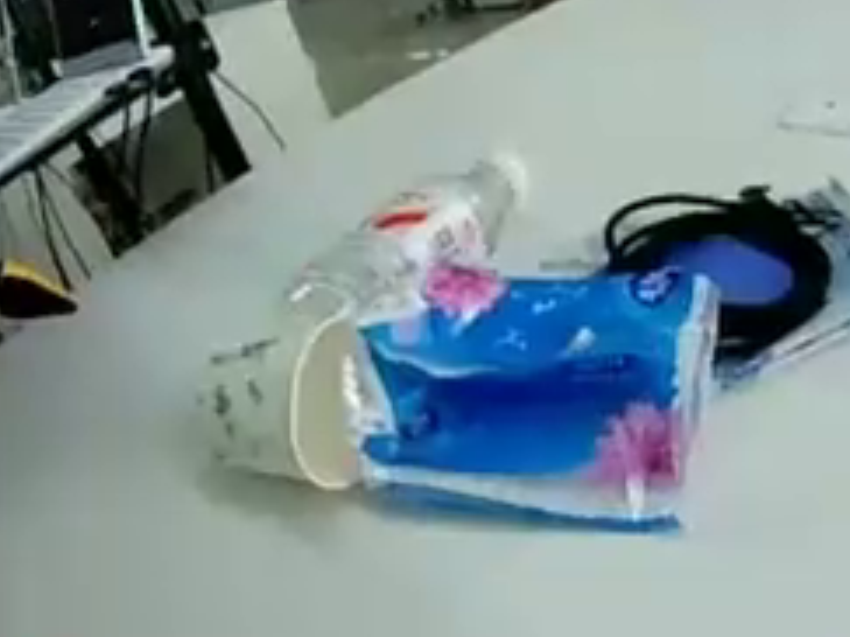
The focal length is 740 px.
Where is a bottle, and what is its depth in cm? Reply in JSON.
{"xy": [445, 218], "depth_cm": 37.8}
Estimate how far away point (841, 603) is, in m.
0.20
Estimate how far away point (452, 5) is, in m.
4.40
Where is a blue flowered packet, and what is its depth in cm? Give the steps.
Position in the image: (533, 397)
Opposite edges: (360, 380), (702, 404)
Size in the image = √((702 - 360)² + (404 - 380)²) = 343 px
True size ≈ 13.4 cm
Distance from the camera = focal length × true size / size in the image = 740 × 13.4 / 343 = 28.9 cm
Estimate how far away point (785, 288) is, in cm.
30.4
